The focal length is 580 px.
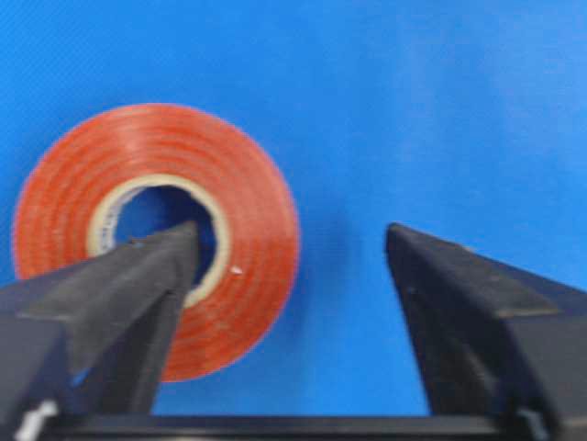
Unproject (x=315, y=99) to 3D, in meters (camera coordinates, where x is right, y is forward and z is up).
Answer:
(0.010, 0.174, 0.035)

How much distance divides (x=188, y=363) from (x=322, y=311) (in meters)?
0.045

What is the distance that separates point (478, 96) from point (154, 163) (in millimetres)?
101

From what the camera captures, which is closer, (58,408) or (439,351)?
(58,408)

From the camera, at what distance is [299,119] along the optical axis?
17.4 cm

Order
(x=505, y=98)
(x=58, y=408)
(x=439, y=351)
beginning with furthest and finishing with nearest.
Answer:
(x=505, y=98) → (x=439, y=351) → (x=58, y=408)

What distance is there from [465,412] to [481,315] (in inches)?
1.22

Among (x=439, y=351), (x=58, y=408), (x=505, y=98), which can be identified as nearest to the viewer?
(x=58, y=408)

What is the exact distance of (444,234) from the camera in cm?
18.1

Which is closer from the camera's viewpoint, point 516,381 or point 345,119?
point 516,381

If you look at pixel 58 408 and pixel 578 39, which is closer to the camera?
pixel 58 408

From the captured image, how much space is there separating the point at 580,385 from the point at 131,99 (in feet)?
0.441

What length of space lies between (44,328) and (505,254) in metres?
0.141

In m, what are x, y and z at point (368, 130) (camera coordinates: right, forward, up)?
(0.026, 0.177, 0.026)

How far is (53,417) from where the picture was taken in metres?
0.086

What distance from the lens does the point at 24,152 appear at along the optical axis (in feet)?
0.549

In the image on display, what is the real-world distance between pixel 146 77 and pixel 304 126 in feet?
0.158

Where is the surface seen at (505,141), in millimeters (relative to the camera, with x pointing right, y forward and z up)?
(69, 181, 23)

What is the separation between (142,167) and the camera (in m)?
0.151

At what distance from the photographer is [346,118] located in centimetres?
17.6

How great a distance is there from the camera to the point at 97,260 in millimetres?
123

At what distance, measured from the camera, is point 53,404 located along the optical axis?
8.8cm

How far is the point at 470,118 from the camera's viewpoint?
0.590 ft
